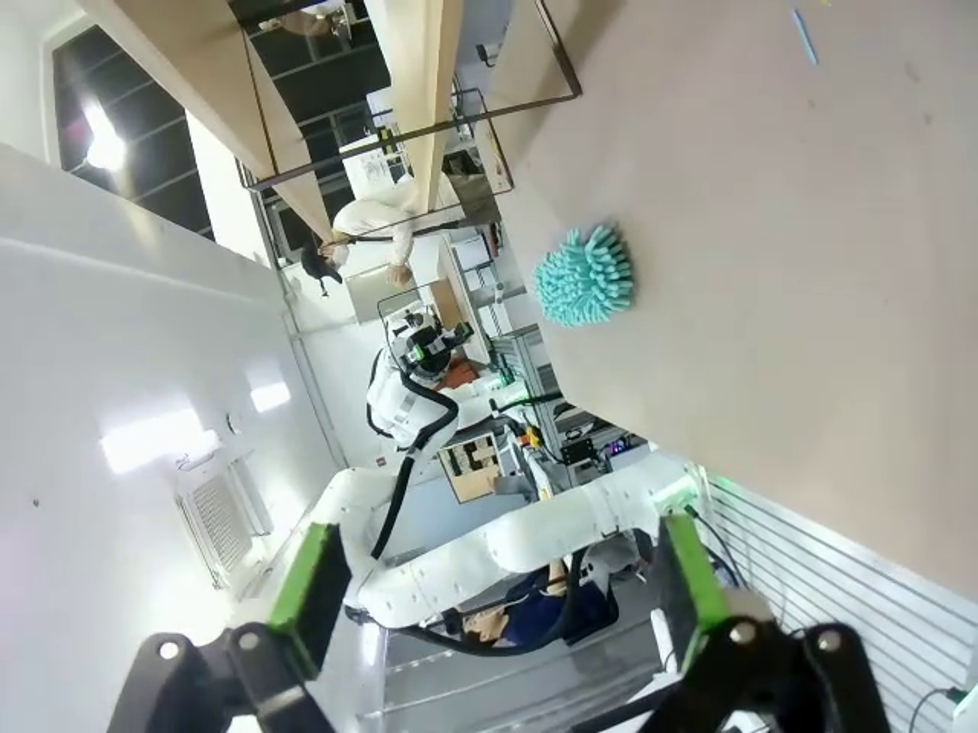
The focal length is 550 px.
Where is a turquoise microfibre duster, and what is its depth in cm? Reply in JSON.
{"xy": [582, 278], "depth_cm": 63.3}
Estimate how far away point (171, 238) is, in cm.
332.4
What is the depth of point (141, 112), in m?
4.08
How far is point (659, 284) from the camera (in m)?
0.53
